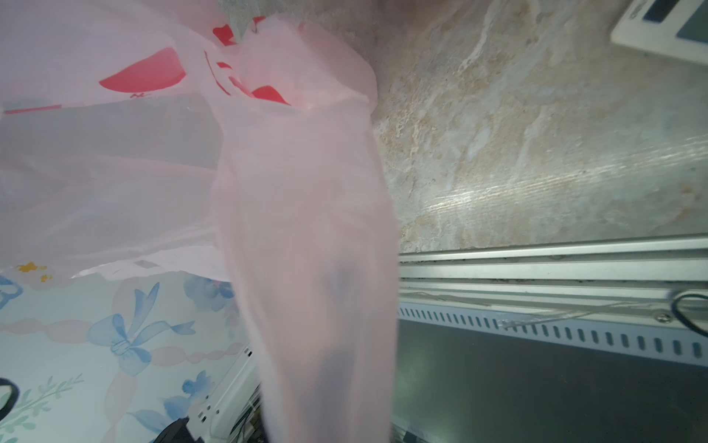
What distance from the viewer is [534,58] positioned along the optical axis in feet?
0.697

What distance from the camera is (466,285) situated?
355 millimetres

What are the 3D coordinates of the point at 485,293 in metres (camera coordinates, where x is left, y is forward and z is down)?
(-0.207, 0.342, 0.093)

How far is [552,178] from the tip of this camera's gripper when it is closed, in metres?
0.274

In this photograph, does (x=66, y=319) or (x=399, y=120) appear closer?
(x=399, y=120)

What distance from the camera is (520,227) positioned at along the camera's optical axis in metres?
0.279

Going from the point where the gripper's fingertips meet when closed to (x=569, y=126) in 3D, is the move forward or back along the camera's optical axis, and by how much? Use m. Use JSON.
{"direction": "forward", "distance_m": 0.124}

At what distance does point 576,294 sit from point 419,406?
446mm

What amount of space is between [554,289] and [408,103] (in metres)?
0.264

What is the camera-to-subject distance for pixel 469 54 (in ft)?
0.782

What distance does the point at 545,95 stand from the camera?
219 millimetres

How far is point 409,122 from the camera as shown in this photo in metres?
0.302

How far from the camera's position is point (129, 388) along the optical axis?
56.1cm

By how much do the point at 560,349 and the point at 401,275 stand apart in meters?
0.214

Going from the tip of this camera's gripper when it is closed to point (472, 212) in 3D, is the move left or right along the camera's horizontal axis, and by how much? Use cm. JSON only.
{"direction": "right", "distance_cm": 17.0}

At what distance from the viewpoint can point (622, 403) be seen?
29.1cm

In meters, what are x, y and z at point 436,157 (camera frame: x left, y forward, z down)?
(-0.123, 0.301, -0.073)

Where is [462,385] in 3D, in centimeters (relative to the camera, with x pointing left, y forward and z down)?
(-23.2, 45.1, 27.9)

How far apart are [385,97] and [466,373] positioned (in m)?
0.443

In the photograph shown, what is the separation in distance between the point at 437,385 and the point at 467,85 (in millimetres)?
504

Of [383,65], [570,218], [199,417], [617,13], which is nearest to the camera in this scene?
[617,13]

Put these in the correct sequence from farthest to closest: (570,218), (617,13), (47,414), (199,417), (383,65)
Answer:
(47,414) → (199,417) → (383,65) → (570,218) → (617,13)

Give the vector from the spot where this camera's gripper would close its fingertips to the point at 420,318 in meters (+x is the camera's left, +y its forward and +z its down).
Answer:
(-0.153, 0.346, 0.110)

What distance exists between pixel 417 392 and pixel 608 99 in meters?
0.570

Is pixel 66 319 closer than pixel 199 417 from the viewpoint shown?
No

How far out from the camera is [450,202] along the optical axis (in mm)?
315

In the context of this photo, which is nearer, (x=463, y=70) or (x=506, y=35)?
(x=506, y=35)
